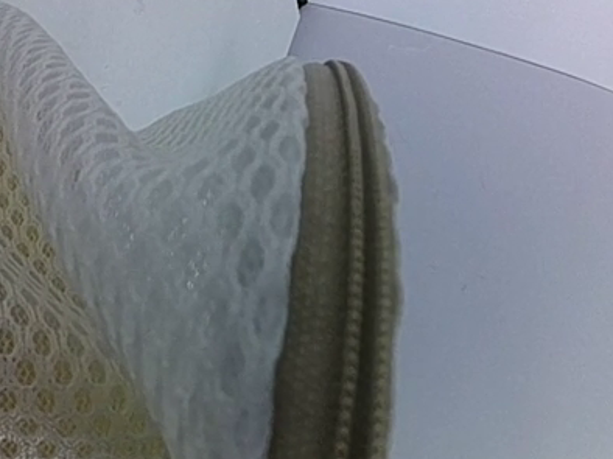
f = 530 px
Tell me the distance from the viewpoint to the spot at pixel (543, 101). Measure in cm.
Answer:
~85 centimeters
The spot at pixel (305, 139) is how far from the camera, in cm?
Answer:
~9 centimeters
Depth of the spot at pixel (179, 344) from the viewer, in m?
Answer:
~0.09 meters
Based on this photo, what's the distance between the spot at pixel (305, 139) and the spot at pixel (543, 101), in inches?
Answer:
~35 inches
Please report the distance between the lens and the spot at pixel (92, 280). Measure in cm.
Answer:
~10 centimeters
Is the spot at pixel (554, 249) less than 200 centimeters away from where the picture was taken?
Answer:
yes
